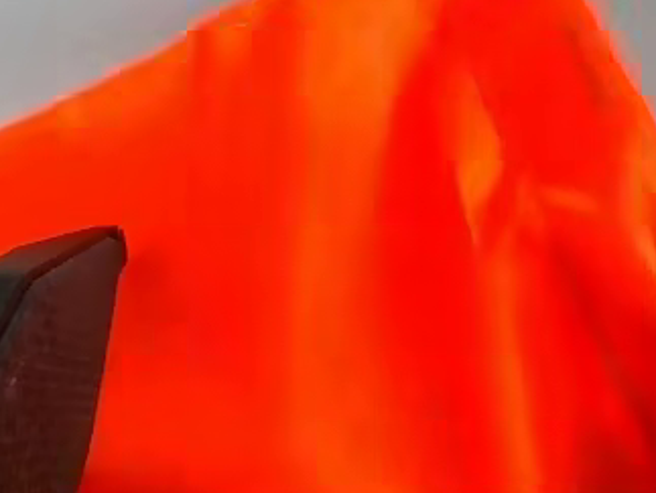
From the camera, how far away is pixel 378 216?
0.344 feet

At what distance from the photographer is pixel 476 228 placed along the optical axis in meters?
0.101

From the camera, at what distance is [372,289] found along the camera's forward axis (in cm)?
10.1

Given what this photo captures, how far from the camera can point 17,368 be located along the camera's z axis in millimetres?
70

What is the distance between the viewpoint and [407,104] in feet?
0.367

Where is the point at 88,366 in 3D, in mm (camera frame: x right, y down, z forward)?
(-26, 13, 89)

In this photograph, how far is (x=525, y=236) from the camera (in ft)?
0.323

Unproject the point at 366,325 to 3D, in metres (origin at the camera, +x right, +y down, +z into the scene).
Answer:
(0.005, 0.010, 0.099)

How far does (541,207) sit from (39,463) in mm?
63

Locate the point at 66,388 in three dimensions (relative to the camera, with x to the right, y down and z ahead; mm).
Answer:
(-27, 14, 82)

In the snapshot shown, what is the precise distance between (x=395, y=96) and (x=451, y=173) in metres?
0.015

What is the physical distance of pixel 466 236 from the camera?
0.331 feet

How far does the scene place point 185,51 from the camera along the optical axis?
125 mm

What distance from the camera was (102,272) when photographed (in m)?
0.093
